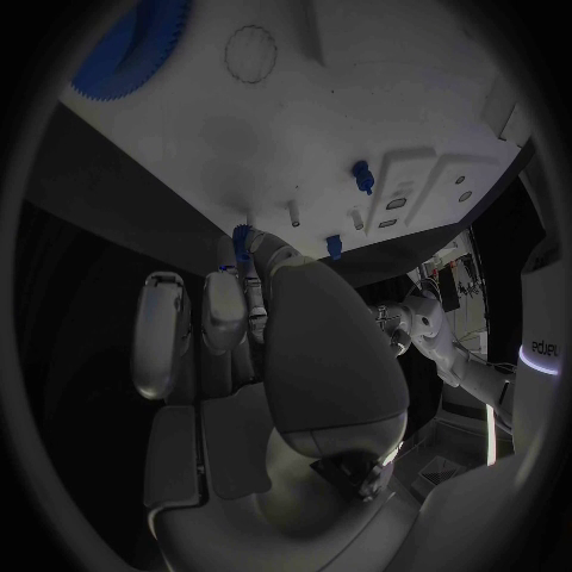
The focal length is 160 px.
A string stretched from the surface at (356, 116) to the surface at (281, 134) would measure 5cm.
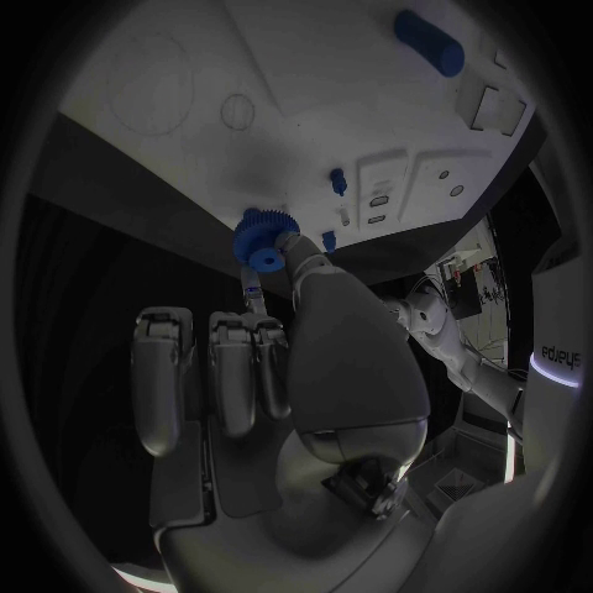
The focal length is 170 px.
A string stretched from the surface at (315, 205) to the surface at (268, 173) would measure 7cm.
